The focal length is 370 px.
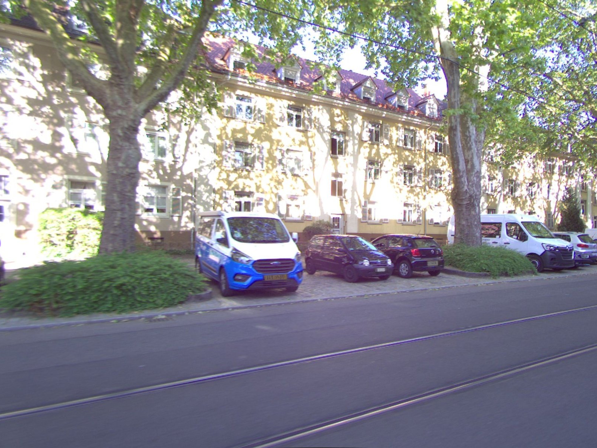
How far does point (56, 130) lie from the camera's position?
61.1 ft

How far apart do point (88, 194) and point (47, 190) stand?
1673mm

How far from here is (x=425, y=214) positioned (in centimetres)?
3001

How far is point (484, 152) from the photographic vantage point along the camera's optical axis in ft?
109

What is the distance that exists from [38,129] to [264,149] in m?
11.4

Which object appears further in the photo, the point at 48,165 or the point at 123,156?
the point at 48,165

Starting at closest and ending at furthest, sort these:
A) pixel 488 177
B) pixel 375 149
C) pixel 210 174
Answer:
pixel 210 174, pixel 375 149, pixel 488 177

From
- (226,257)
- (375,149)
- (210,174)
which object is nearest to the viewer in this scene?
(226,257)

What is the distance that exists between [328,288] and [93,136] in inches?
630

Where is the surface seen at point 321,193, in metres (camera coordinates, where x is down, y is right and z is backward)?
(-2.00, 1.62, -25.28)

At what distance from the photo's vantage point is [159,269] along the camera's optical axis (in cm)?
820

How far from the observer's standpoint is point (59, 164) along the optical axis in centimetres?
1865

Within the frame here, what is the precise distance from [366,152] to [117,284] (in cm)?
2244

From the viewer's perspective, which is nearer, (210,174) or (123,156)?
(123,156)

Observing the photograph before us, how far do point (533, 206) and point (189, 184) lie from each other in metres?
34.6

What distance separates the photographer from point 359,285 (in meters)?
10.4

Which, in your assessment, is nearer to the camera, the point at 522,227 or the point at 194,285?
the point at 194,285

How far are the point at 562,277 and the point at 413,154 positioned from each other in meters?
18.6

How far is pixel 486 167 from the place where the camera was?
110ft

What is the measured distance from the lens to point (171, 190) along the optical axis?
68.4ft

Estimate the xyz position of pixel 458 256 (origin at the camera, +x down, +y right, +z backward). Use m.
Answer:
(1.20, 6.14, -13.73)

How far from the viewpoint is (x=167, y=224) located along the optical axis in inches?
819

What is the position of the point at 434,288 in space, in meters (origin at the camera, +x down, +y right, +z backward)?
(1.74, 3.81, -10.03)
